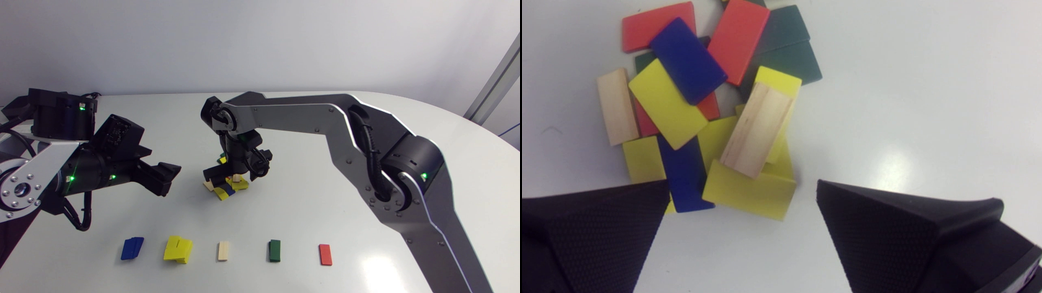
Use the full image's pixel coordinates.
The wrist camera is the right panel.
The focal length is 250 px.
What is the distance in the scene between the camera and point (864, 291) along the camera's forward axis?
76 millimetres

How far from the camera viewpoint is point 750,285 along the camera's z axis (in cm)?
16.3

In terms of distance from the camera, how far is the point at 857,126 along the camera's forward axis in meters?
0.160

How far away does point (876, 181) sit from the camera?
0.538 ft

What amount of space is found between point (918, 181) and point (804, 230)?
9.1 cm

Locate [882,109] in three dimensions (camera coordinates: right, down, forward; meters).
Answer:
(0.069, -0.023, 0.160)

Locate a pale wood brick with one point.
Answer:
(756, 129)

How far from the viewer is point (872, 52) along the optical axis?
0.156 m

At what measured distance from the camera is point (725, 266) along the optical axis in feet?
0.524

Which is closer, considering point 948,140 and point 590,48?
point 590,48

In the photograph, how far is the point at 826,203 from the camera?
0.115 m

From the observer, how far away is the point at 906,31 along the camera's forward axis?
15.8cm

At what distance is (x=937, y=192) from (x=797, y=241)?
0.116m

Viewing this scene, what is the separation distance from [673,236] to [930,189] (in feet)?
0.629

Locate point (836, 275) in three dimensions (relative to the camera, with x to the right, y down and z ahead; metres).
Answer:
(0.042, 0.095, 0.167)

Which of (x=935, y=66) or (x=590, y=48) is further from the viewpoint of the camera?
(x=935, y=66)
